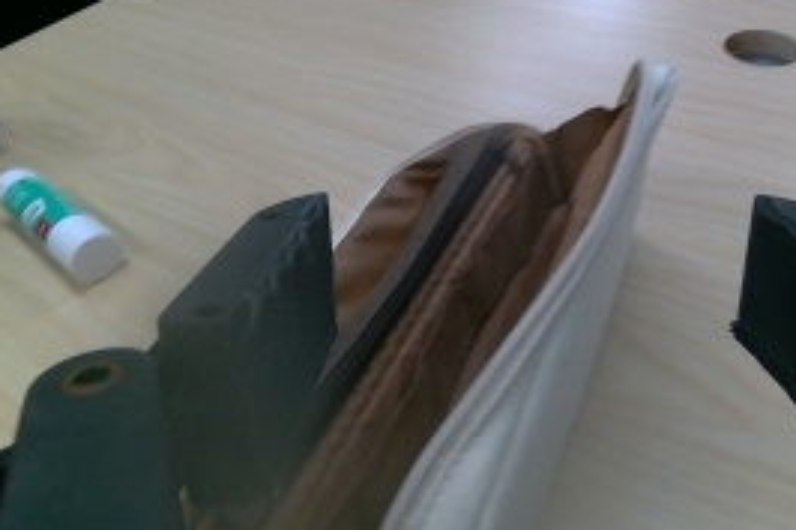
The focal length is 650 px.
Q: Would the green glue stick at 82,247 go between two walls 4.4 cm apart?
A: yes
